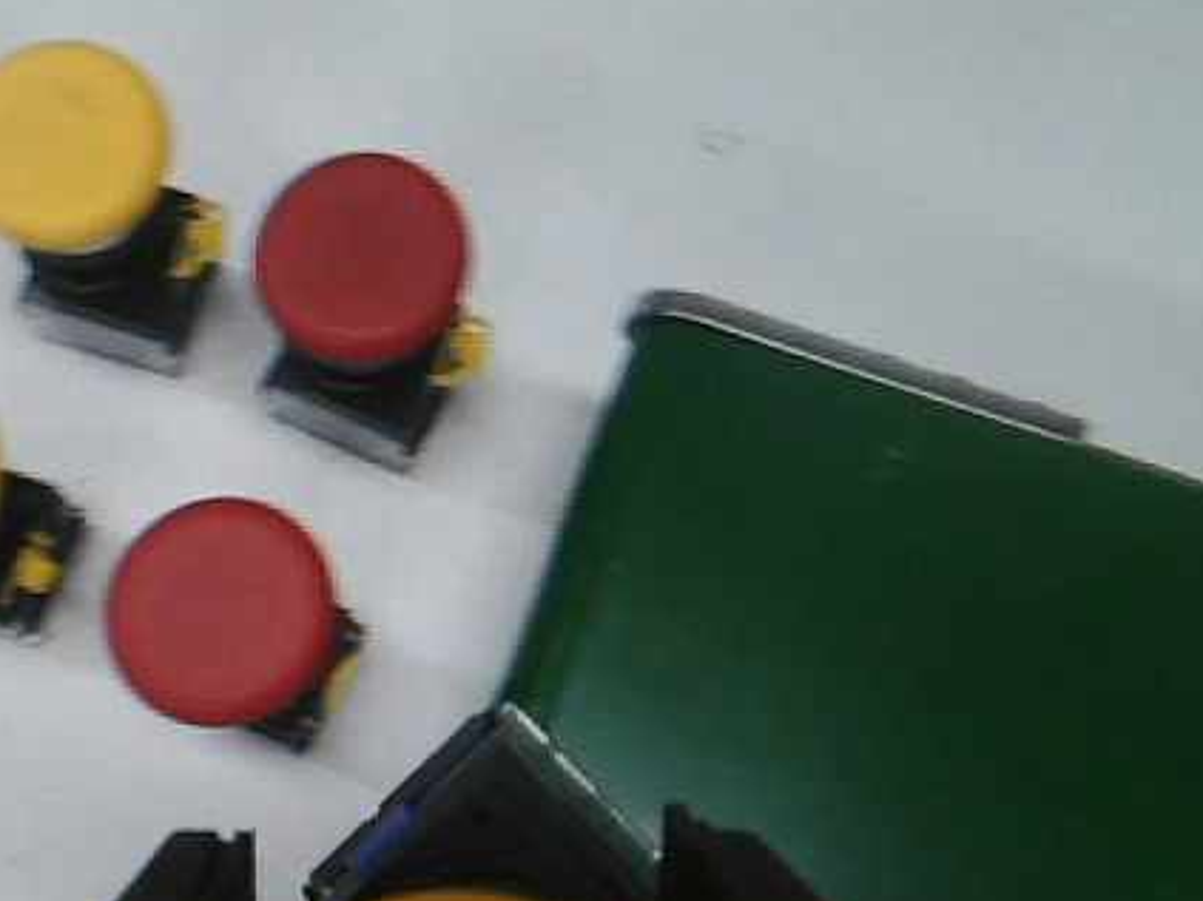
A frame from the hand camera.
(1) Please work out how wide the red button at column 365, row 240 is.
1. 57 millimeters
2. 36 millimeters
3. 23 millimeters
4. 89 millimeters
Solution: 2
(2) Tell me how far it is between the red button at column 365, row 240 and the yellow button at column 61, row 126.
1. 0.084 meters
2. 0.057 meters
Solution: 2
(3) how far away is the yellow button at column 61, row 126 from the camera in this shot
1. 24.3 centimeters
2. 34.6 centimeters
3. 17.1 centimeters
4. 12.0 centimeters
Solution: 1
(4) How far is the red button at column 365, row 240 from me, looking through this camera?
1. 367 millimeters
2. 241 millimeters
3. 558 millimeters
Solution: 2
